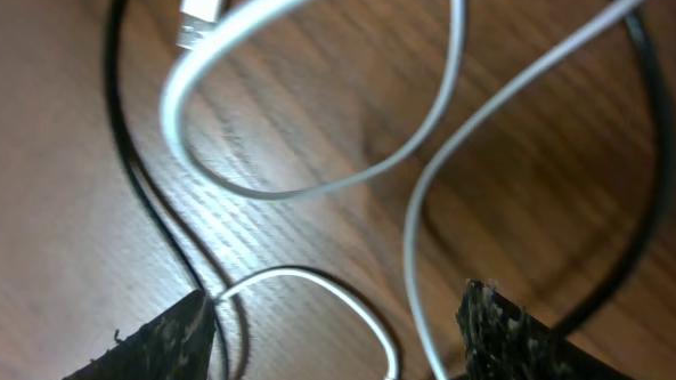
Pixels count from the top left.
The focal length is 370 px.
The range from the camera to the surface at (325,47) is 139 millimeters.
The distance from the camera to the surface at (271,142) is 150 millimeters.
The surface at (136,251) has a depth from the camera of 172 millimeters.
